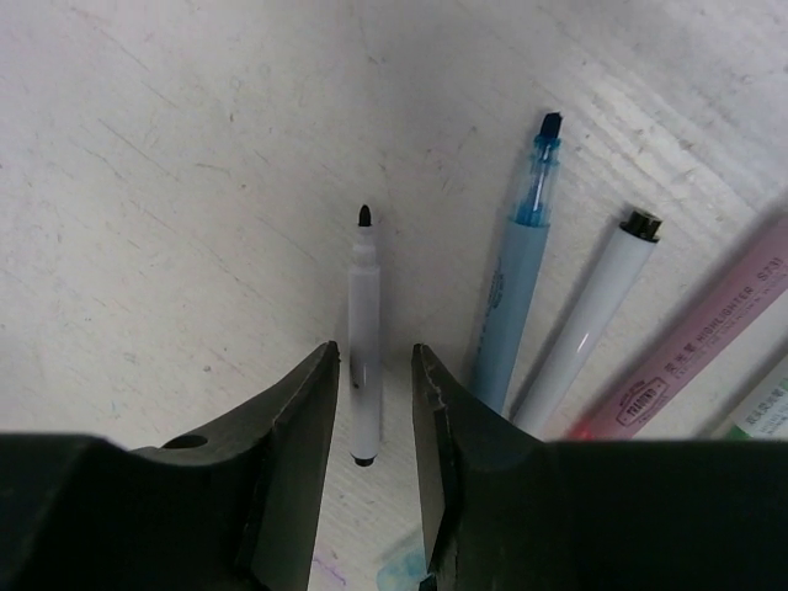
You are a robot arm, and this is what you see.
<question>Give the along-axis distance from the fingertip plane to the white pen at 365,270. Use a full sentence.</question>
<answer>In the gripper's forward direction, the gap from the tips to the white pen at 365,270 measures 1.3 centimeters.</answer>
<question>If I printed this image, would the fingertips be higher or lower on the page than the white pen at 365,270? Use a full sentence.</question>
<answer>In the image, the fingertips appear lower than the white pen at 365,270.</answer>
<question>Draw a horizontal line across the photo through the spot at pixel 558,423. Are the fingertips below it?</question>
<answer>No.</answer>
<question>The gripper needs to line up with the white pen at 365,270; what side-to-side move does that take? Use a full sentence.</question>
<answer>For the fingers to line up with the white pen at 365,270, the hand should shift 0.2 centimeters to the left.</answer>
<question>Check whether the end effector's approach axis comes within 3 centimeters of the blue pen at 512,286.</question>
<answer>No.</answer>
